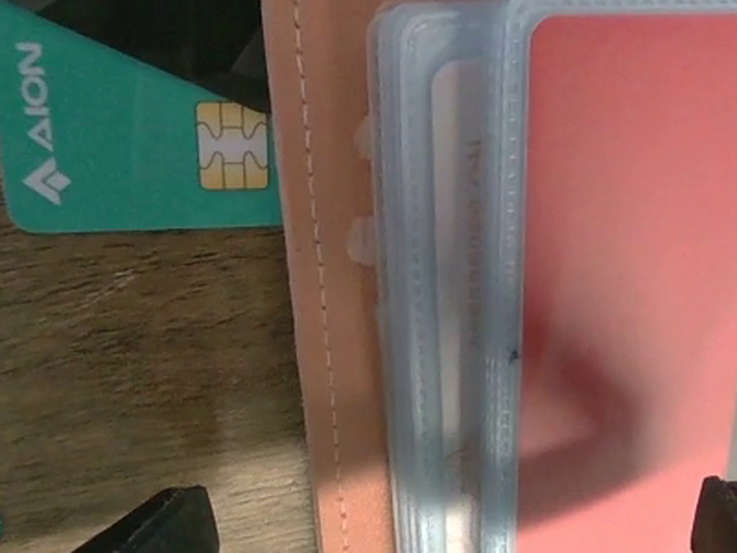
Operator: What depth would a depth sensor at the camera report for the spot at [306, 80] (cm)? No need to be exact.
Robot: 9 cm
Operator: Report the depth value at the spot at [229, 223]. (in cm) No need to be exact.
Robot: 10 cm
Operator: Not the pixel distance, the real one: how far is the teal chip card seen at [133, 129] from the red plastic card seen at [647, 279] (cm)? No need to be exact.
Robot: 7 cm
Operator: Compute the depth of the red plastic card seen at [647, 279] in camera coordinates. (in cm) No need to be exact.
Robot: 9 cm
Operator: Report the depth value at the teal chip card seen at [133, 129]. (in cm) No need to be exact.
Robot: 9 cm
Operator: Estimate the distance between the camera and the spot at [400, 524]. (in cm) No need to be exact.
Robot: 11 cm
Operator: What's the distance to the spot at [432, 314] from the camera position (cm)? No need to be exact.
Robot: 9 cm
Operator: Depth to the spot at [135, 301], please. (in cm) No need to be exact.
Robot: 10 cm
